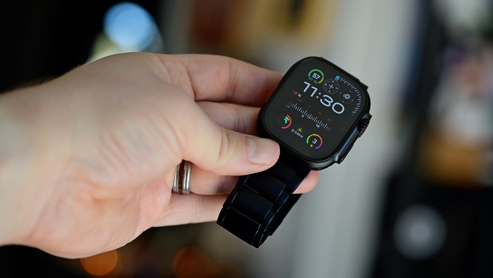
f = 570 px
**Measured from the camera, is the smartwatch farther than point (460, 37)?**
no

**For this image, determine the depth of the silver ring. In cm, please.**
29.2

**Could you estimate how far the black watch case is from the camera? In cm, please.**
28.1

**Give me the range from the camera to point (0, 214). In cm, please.**
22.9

**How much distance separates the camera from point (158, 196)? In cm, please.**
28.8

**what depth is point (182, 184) at
In cm, please.**
29.3

